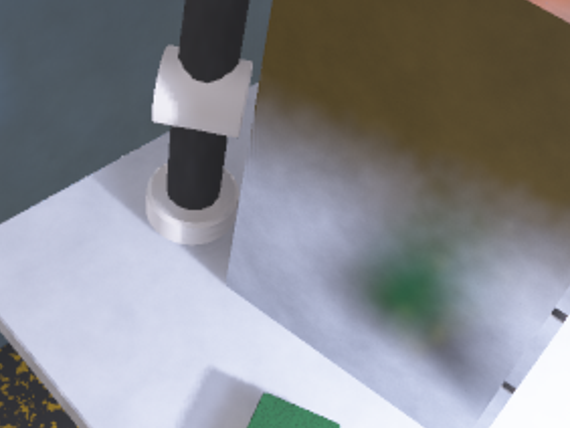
Q1. Please identify which of the surface at [15, 315] and the surface at [467, 219] is nearest the camera.
a: the surface at [467, 219] b: the surface at [15, 315]
A1. a: the surface at [467, 219]

Q2. please estimate depth for the surface at [344, 299]
a: 30.0 inches b: 19.9 inches c: 45.2 inches
A2. a: 30.0 inches

Q3. Calculate the distance from the surface at [332, 75] to the surface at [15, 315].
a: 7.3 inches b: 15.5 inches
A3. b: 15.5 inches

Q4. Measured from the camera, is the surface at [227, 75] farther than the surface at [332, 75]?
a: No b: Yes
A4. b: Yes

Q5. Not the pixel distance, the real one: how far is the surface at [184, 408] from the surface at [344, 299]?
a: 6.6 inches b: 3.2 inches c: 1.5 inches d: 0.7 inches
A5. a: 6.6 inches

Q6. Tell me how far it is between the surface at [461, 392] and the surface at [467, 219].
a: 7.7 inches b: 5.0 inches c: 18.4 inches d: 11.9 inches
A6. a: 7.7 inches

Q7. At what distance from the camera does the surface at [461, 392] appear?
a: 16.7 inches b: 29.1 inches
A7. b: 29.1 inches

